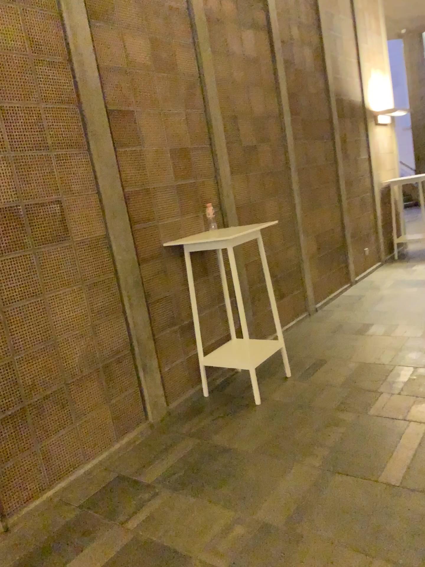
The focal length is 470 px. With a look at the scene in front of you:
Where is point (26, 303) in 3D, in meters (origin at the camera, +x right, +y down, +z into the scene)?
(-0.96, 0.14, 2.46)

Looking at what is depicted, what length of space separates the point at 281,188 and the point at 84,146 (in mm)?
2351

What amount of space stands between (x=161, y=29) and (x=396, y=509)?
332 cm

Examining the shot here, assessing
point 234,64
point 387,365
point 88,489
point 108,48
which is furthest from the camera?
point 234,64

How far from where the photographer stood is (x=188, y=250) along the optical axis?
3080 mm

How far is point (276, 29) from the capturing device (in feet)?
15.6

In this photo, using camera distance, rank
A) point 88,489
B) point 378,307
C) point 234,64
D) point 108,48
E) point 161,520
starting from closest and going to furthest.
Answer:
1. point 161,520
2. point 88,489
3. point 108,48
4. point 234,64
5. point 378,307

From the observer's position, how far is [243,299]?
4.07 meters

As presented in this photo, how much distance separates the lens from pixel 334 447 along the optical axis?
2572 millimetres

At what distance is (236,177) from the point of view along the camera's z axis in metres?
4.07

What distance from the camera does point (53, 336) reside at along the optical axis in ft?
8.46

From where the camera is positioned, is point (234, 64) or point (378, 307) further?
point (378, 307)

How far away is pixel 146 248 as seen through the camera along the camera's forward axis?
3.19 m

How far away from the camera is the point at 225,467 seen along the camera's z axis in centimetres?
257

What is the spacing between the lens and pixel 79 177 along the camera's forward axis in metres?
2.77

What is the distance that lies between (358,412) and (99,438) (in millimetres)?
1577

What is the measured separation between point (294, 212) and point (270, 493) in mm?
3068

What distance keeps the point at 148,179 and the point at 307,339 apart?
2101mm

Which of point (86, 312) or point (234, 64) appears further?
point (234, 64)

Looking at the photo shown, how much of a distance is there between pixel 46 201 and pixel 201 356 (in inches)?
63.3

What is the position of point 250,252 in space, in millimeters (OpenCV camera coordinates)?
(333, -214, 4066)

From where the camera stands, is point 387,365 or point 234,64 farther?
point 234,64

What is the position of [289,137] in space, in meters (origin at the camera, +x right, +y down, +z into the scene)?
(0.79, -1.41, 4.77)
